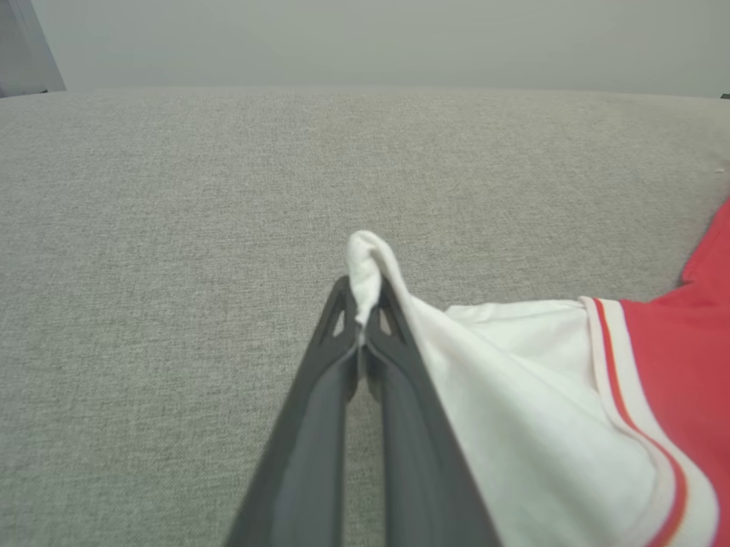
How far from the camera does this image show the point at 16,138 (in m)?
0.258

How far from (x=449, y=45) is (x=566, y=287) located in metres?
0.519

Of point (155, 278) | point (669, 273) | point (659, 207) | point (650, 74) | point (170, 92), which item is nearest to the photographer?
point (155, 278)

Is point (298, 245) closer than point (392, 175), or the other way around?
point (298, 245)

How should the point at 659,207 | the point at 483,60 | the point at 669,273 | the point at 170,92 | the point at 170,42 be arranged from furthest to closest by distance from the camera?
the point at 483,60
the point at 170,42
the point at 170,92
the point at 659,207
the point at 669,273

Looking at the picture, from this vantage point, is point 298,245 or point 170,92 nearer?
point 298,245

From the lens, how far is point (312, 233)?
0.677 feet

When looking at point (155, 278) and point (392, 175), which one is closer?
point (155, 278)

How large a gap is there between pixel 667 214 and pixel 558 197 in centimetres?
7.1

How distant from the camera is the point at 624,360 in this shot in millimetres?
163

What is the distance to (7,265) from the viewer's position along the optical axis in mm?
176

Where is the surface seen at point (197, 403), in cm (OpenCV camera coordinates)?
(-6.4, 5.0, 14.4)

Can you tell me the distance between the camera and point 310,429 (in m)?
0.064

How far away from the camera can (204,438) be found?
0.452ft

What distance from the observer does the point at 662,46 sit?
620 millimetres

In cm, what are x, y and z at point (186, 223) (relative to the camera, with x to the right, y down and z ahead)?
(-9.8, -2.8, 20.4)

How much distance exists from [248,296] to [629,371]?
16.6 cm

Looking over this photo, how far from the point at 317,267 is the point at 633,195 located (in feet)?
0.724

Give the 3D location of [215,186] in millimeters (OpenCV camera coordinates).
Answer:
(-91, -54, 227)

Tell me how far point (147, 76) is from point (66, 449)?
597 millimetres

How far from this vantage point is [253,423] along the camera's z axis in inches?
5.62

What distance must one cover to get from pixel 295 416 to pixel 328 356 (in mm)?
15

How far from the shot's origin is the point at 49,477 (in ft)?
0.407
